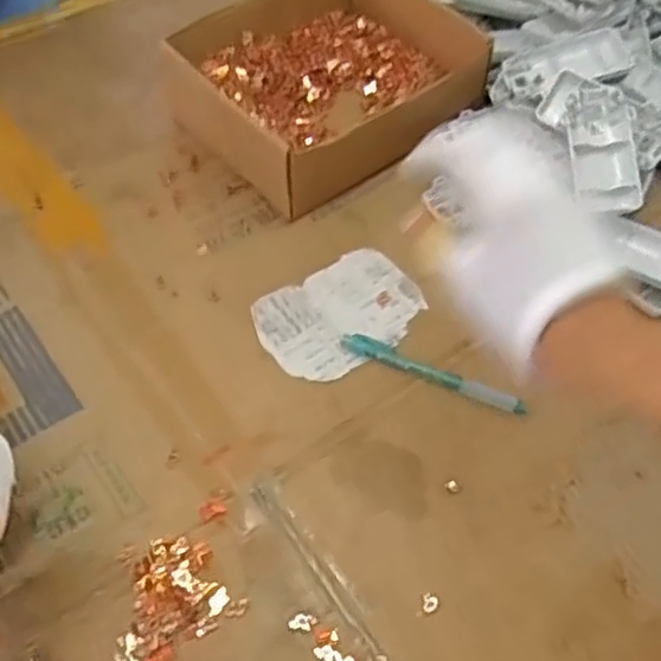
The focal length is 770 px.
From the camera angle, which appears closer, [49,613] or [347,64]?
[49,613]

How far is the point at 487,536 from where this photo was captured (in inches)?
17.96

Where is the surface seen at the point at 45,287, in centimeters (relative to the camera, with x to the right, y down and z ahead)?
(-20.3, -3.1, 54.3)

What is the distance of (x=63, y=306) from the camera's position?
536 millimetres

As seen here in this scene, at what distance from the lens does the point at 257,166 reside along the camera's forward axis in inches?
22.75

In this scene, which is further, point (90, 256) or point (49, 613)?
point (90, 256)

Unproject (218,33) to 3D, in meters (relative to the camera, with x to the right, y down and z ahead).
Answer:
(-0.093, -0.246, 0.636)

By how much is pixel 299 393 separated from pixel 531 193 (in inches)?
8.06

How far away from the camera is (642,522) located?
0.47m

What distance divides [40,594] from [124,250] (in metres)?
0.25

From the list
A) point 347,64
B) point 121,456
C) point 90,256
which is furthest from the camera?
point 347,64

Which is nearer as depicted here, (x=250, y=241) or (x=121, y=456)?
(x=121, y=456)

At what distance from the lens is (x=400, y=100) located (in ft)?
2.08

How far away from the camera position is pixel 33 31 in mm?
720

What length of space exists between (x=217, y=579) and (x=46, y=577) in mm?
96

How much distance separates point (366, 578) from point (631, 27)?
1.671 ft

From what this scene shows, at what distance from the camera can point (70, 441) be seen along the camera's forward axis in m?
0.48

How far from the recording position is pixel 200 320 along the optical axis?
53.4 centimetres

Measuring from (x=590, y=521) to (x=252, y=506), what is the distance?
0.663 ft

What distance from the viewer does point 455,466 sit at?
477 mm

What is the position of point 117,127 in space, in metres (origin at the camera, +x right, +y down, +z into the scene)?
(-0.181, -0.172, 0.649)

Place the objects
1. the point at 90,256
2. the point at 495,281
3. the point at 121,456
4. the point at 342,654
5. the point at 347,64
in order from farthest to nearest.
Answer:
the point at 347,64
the point at 90,256
the point at 121,456
the point at 342,654
the point at 495,281

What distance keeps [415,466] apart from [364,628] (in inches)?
4.04
